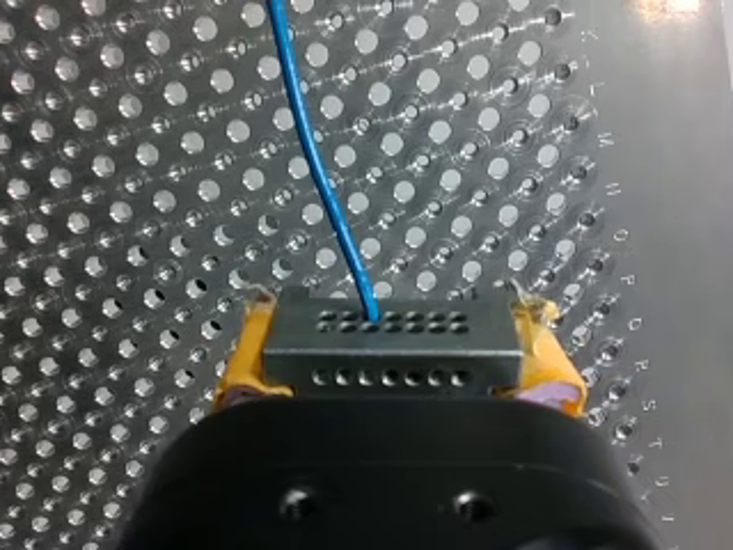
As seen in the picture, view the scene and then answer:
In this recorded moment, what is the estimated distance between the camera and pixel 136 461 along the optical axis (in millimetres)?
339

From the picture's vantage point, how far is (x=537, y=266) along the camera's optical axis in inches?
12.23

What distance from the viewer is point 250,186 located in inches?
11.65

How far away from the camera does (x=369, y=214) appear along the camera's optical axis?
11.65 inches

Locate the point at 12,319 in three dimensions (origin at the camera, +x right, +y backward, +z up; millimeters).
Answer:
(-161, -323, -21)

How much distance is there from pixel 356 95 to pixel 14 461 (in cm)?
24.3

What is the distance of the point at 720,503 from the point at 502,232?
0.602 feet

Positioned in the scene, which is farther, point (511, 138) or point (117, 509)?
point (117, 509)

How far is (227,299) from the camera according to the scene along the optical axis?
31.1 centimetres

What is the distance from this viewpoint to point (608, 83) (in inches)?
11.08

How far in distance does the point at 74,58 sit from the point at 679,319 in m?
0.285

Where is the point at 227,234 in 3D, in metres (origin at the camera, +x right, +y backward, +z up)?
(-0.060, -0.304, 0.017)

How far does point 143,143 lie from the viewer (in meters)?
0.294

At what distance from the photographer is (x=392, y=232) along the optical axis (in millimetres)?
298

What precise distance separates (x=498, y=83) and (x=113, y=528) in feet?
0.924

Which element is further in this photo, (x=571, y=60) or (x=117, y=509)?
(x=117, y=509)

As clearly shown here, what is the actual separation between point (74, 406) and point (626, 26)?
0.971 feet

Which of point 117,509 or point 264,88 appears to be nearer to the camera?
point 264,88

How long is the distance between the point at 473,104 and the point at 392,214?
0.183 feet

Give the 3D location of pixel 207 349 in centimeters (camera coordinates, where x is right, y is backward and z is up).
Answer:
(-7.3, -31.8, -3.4)

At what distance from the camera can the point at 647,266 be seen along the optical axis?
0.309 m
